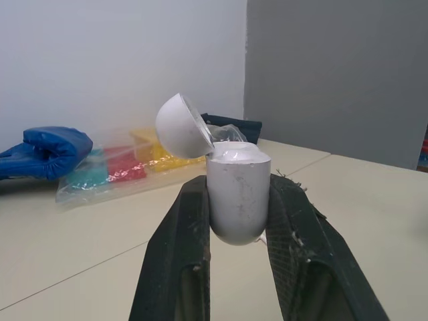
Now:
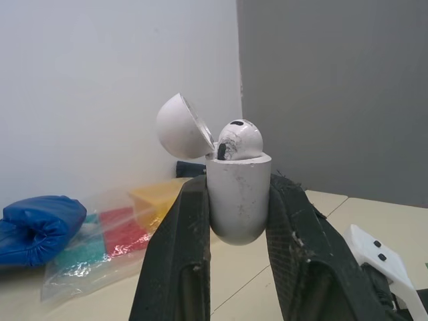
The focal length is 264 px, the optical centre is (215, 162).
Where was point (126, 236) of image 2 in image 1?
[125, 163]
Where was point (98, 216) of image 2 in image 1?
[103, 149]
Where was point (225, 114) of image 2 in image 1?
[226, 66]
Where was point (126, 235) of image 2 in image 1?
[125, 162]
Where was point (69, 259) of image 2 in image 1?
[78, 176]
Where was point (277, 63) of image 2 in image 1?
[281, 19]
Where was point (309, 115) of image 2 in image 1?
[306, 74]
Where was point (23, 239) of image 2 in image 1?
[40, 158]
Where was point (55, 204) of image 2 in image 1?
[65, 132]
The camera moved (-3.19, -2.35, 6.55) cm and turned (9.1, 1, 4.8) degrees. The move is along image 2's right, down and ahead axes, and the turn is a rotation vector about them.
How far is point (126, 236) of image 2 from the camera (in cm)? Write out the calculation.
Same point in image 1: (125, 163)
Lens distortion: small
With the camera's turn undone = (125, 163) rotated by (-9.1, -1, -4.8) degrees = (121, 213)
Disparity in y = 213 - 236 = -23 px
Pixels from centre = 213 - 162 = 51 px
Depth = (focal length · move down - pixels from centre · move ahead) / disparity = (264 · (-2.35) - 51 · 6.55) / (-23) = (-620.4 - 334.05) / (-23) = -954.45 / (-23) = 41.5 cm
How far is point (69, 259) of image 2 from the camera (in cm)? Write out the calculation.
Same point in image 1: (78, 176)
Lens distortion: small
With the camera's turn undone = (78, 176) rotated by (-9.1, -1, -4.8) degrees = (72, 231)
Disparity in y = 231 - 259 = -28 px
Pixels from centre = 231 - 162 = 69 px
Depth = (focal length · move down - pixels from centre · move ahead) / disparity = (264 · (-2.35) - 69 · 6.55) / (-28) = (-620.4 - 451.95) / (-28) = -1072.35 / (-28) = 38.3 cm
